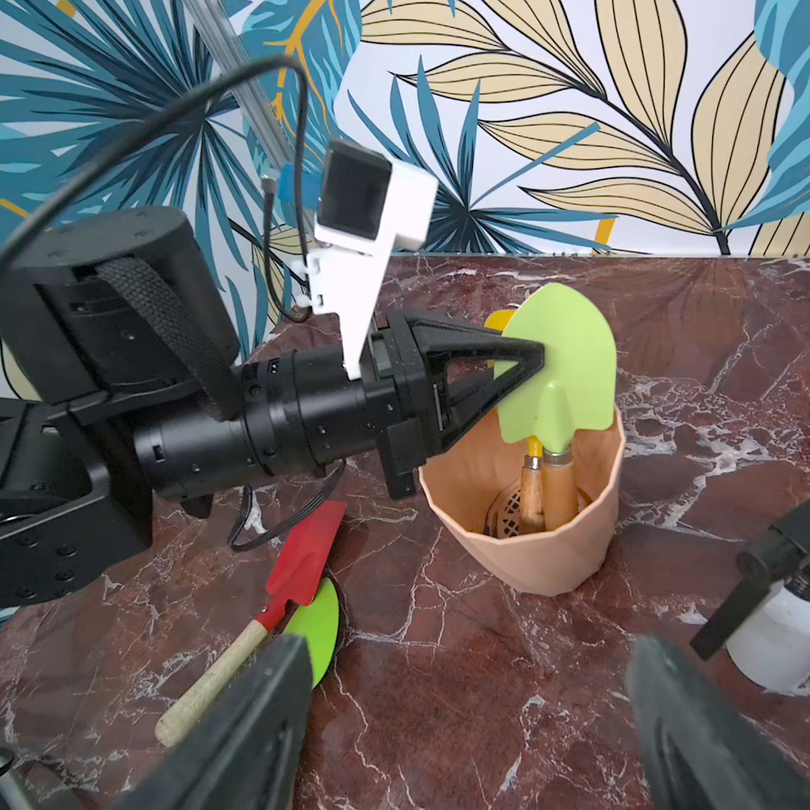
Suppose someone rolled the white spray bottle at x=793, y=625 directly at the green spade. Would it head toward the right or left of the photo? left
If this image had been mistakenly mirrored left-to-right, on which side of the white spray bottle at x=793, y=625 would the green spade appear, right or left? right
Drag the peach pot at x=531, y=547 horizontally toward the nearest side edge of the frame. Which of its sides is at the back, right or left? left
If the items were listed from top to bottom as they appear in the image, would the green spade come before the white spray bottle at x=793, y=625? yes
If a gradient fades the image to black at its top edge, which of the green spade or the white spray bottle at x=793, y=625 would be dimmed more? the green spade
